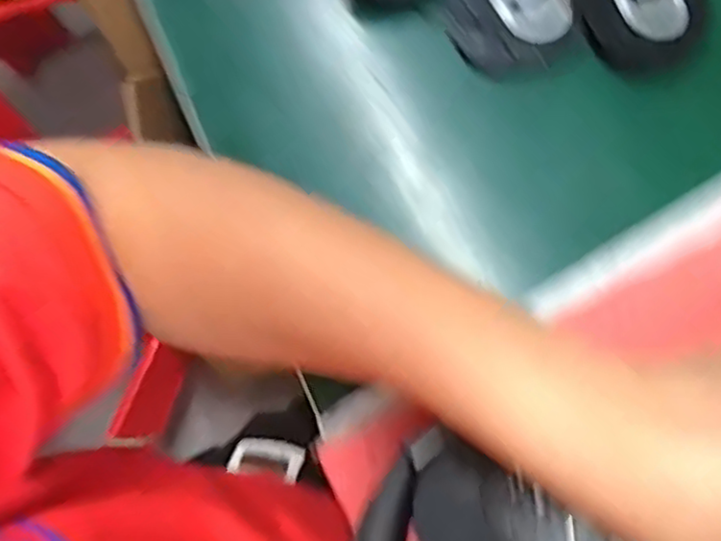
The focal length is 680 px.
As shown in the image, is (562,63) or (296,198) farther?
(562,63)

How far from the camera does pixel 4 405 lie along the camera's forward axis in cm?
22.2

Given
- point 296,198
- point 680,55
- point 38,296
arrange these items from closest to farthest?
point 38,296, point 296,198, point 680,55

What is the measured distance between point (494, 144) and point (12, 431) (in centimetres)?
26.7

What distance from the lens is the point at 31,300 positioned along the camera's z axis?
0.224 meters

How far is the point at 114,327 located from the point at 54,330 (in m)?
0.023

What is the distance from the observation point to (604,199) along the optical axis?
0.368 metres

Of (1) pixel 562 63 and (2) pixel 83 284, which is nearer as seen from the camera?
(2) pixel 83 284

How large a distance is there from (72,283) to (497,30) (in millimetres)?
228

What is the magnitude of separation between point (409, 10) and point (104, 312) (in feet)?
0.707

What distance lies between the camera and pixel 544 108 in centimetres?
35.7

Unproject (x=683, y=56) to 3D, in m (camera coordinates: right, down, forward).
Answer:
(0.164, -0.109, 0.320)

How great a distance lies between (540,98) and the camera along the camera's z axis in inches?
13.97

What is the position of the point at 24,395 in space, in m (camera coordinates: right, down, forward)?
(-0.099, 0.038, 0.228)

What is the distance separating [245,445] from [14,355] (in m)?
0.328

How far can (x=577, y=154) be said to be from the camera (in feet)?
1.192

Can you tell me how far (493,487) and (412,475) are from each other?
33 millimetres

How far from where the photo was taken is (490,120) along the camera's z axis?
37.5cm

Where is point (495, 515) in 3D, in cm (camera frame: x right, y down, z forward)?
(4.8, 8.6, 23.4)

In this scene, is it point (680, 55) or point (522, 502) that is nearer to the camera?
point (522, 502)

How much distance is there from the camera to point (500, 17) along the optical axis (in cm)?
33.6

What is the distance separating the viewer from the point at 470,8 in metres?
0.343

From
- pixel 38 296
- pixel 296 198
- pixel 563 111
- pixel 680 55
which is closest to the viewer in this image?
pixel 38 296
